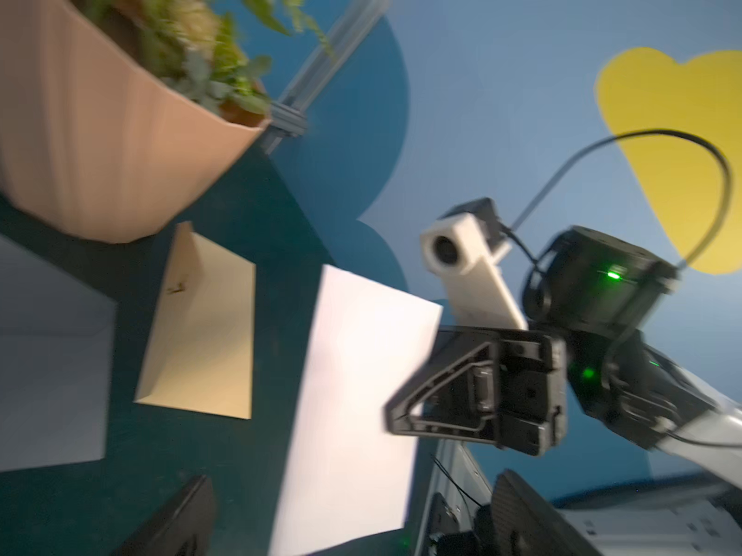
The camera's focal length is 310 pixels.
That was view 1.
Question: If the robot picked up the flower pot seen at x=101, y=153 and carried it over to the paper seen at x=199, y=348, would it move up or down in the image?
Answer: down

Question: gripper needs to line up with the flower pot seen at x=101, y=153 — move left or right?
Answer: left

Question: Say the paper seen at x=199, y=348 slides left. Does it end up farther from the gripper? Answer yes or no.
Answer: yes

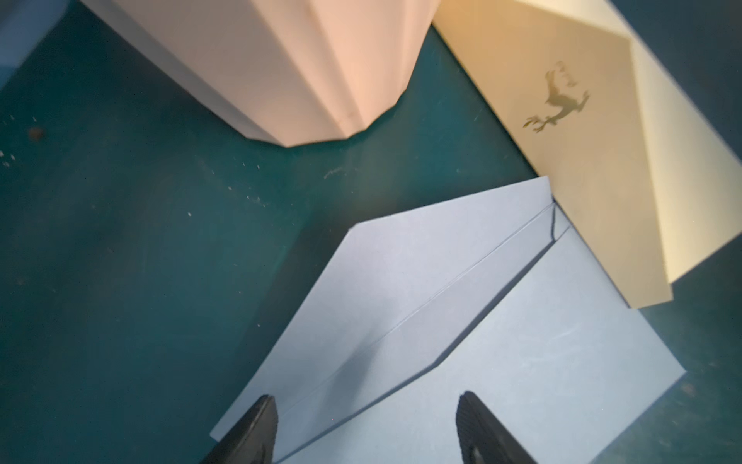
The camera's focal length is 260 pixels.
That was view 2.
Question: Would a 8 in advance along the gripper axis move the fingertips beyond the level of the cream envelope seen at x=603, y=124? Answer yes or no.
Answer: yes

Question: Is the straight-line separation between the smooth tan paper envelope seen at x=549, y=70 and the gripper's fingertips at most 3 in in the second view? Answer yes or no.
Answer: no

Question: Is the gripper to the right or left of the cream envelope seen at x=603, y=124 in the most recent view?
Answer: left

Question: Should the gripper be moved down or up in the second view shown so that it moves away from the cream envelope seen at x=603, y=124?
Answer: down

